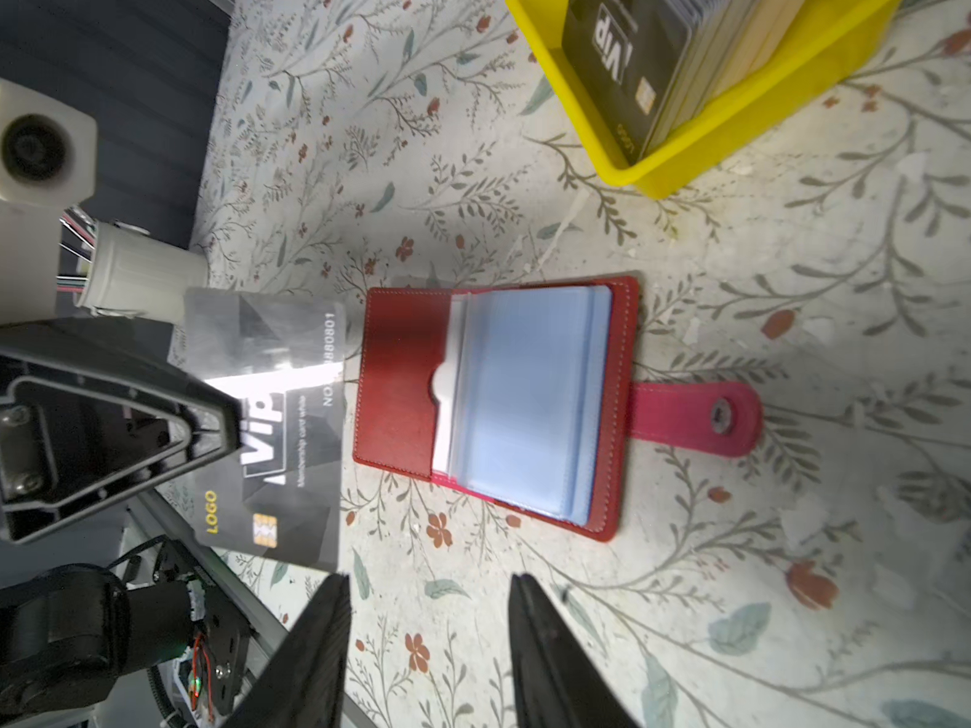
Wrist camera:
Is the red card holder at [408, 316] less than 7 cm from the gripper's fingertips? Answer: No.
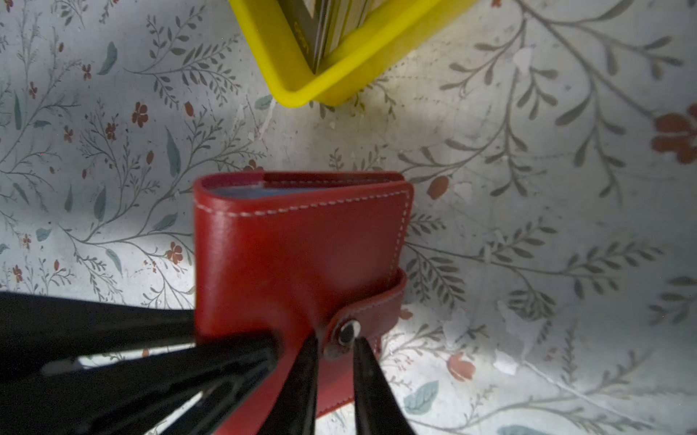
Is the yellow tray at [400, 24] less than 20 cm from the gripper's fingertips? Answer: Yes.
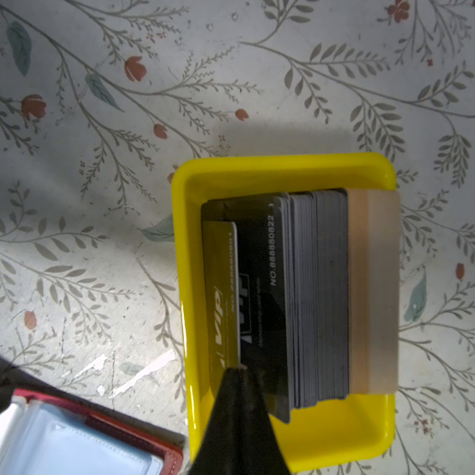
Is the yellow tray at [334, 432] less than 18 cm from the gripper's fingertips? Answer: Yes.
